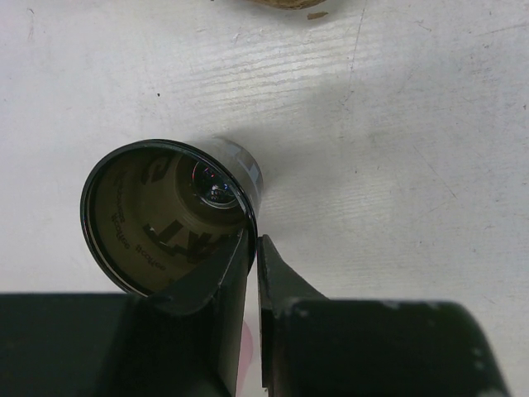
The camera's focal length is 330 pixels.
Taken left-right from the claw, the coffee cup at pixel (x=149, y=207) is located 6.7 cm left.
The remaining forward travel before the fingers are even with the coffee cup at pixel (x=149, y=207) is 4.4 cm.
